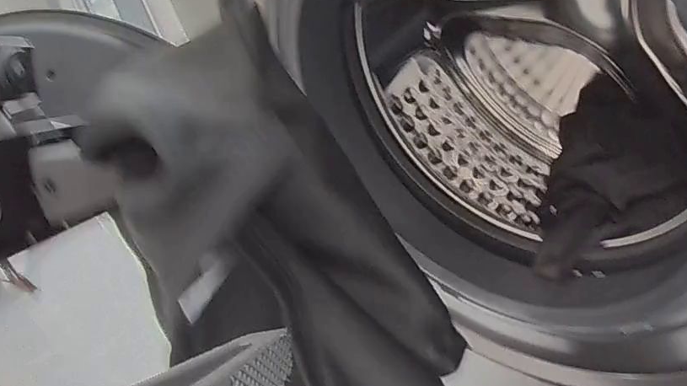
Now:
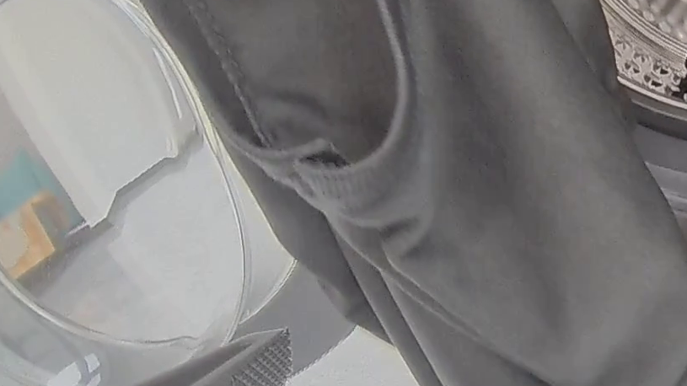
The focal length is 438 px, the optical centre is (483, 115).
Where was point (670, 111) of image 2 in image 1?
[514, 241]
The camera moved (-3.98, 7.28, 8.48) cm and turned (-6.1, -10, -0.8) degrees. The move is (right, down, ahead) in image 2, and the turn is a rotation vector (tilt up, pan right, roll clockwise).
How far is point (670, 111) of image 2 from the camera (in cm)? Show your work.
Match in image 1: (514, 241)
Lens distortion: too large to triangulate
Depth ≈ 29.2 cm
